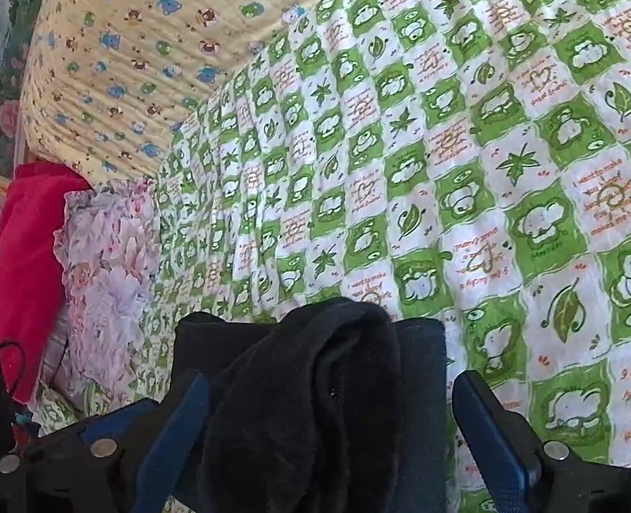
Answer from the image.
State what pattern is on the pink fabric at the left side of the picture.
A floral print

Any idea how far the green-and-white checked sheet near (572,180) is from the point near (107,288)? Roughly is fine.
69cm.

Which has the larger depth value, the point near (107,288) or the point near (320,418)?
The point near (107,288).

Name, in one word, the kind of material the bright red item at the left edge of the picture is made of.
Fabric

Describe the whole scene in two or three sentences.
A dark piece of folded fabric lies on a green-and-white printed sheet, between the two jaws of a gripper. A yellow fabric with small colorful prints is at the upper left, with a red cloth and a pink floral fabric along the left side.

